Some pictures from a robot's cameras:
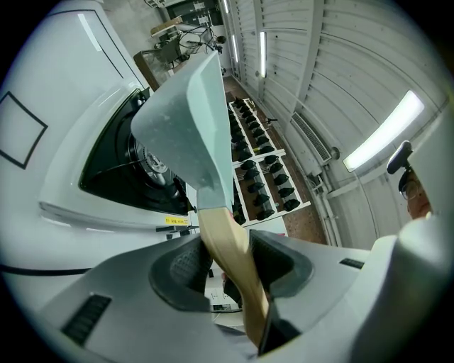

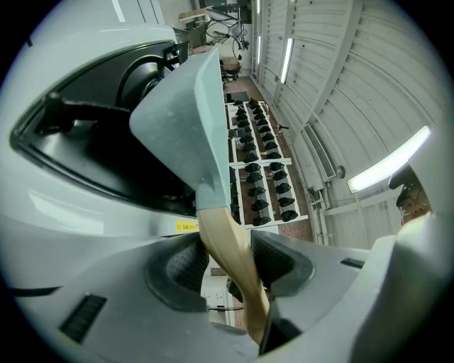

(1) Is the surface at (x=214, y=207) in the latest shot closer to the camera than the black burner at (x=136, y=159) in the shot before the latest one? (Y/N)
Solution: Y
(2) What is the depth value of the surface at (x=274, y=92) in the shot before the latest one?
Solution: 259 centimeters
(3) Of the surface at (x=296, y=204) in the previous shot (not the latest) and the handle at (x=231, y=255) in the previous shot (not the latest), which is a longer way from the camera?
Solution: the surface at (x=296, y=204) in the previous shot (not the latest)
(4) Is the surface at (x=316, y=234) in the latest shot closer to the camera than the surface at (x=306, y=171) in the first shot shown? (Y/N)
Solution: Y
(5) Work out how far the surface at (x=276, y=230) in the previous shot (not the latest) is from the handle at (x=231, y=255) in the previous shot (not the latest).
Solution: 168 centimeters
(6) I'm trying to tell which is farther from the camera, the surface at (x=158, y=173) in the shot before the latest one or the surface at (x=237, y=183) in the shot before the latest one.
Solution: the surface at (x=237, y=183) in the shot before the latest one
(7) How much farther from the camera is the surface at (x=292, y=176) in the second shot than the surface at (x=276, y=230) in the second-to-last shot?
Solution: 89 centimeters
